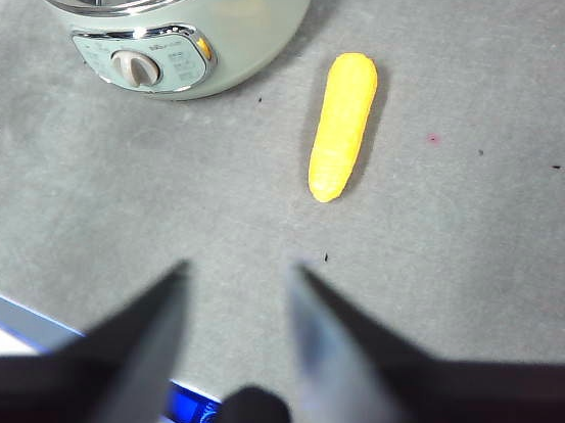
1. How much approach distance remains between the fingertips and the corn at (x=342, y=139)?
about 24.1 cm
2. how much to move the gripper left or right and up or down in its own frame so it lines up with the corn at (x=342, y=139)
right by 7.8 cm, then down by 3.1 cm
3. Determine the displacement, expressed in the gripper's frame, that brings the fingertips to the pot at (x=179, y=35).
left by 5.0 cm, then up by 4.9 cm, then forward by 25.1 cm
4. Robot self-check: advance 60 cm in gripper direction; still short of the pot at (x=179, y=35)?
nope
